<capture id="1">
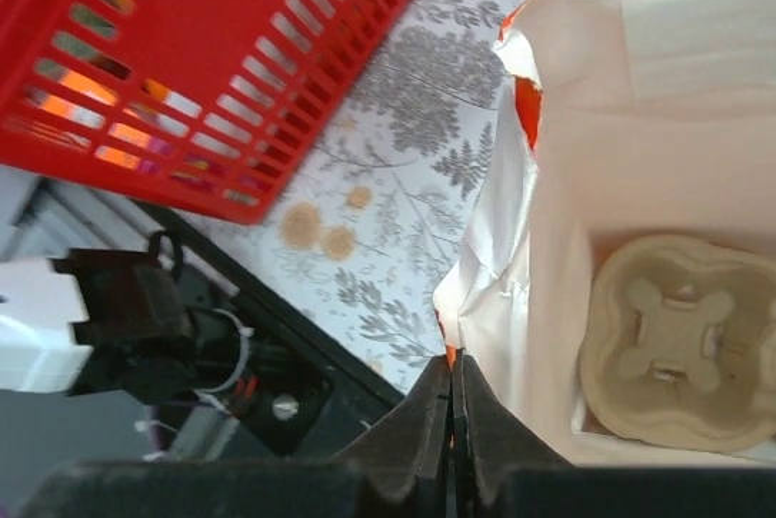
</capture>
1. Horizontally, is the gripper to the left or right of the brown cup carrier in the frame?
left
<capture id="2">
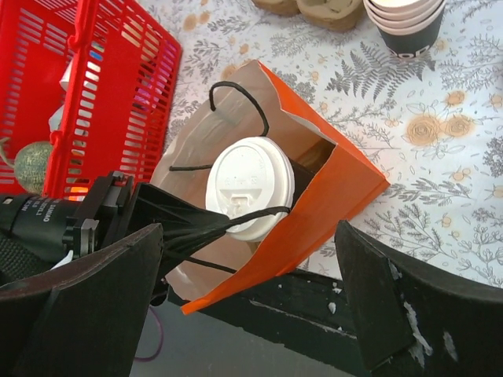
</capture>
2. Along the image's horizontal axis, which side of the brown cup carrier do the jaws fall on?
left
